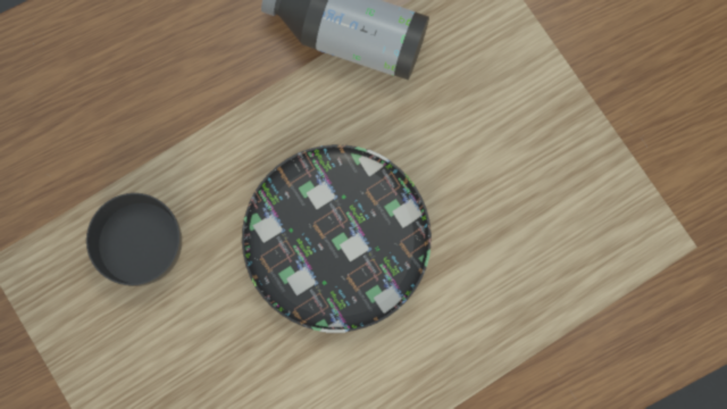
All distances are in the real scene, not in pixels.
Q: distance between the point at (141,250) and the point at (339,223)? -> ~20.0 cm
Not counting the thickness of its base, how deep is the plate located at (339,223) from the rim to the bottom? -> ~1.8 cm
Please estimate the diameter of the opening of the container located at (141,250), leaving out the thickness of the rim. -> ~8.8 cm
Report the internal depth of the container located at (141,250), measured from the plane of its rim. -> ~3.2 cm
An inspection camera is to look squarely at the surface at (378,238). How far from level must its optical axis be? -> ~90 degrees
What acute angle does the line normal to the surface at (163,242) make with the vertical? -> ~0 degrees
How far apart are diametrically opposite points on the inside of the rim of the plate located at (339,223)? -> ~18.3 cm
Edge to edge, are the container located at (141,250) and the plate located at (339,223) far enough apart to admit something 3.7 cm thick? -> yes
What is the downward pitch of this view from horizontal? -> ~80 degrees
